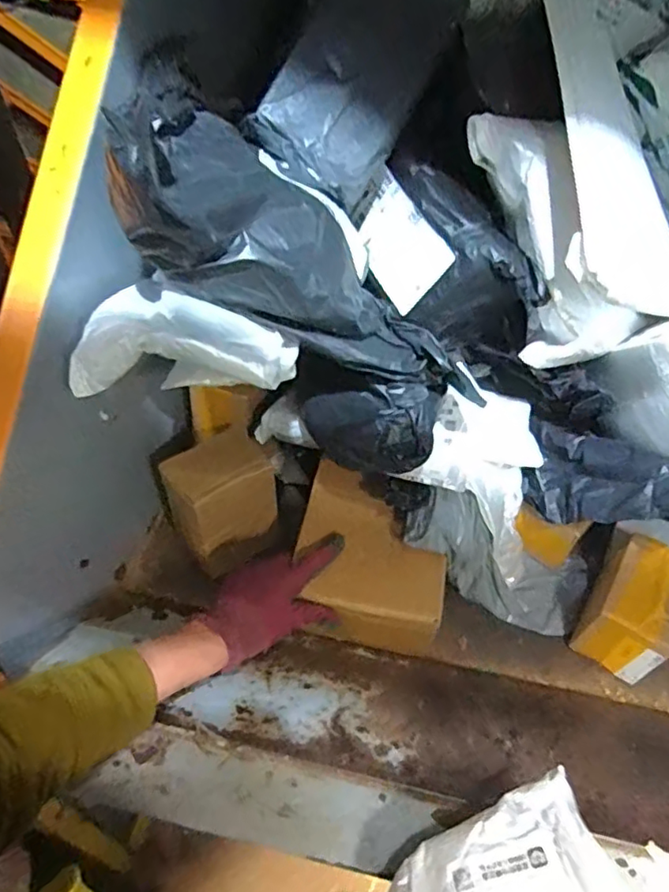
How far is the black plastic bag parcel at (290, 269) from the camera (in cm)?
50.7
